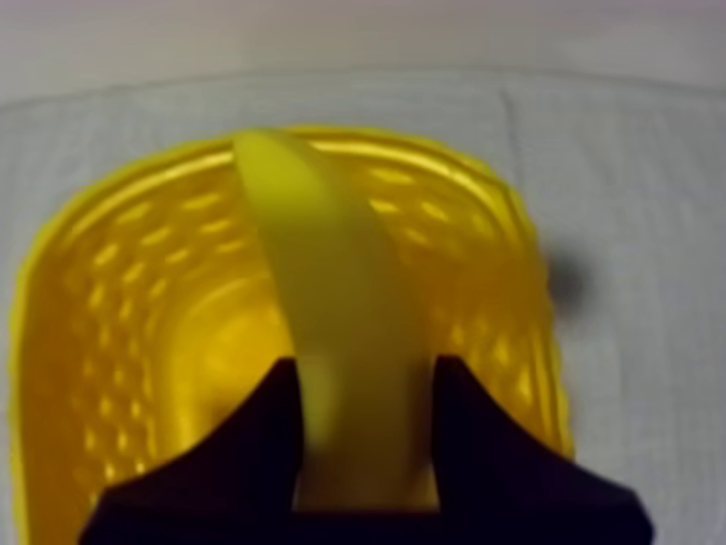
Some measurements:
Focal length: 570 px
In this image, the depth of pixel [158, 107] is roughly 0.311 metres.
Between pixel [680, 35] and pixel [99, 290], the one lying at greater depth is pixel [680, 35].
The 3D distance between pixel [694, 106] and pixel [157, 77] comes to 0.342 metres.
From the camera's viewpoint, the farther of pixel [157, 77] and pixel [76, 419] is pixel [157, 77].
